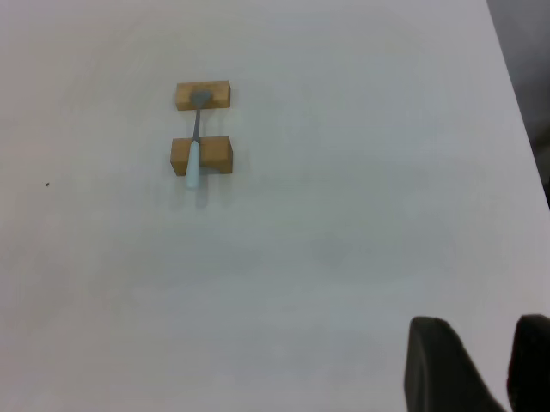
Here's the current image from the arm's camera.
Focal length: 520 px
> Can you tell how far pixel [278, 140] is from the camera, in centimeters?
57.6 centimeters
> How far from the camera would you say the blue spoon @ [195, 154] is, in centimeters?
52.7 centimeters
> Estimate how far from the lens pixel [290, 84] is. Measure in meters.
0.613 meters
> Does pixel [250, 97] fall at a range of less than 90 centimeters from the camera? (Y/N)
Y
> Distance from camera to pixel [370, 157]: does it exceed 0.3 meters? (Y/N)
Y
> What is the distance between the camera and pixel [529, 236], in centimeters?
50.2 centimeters
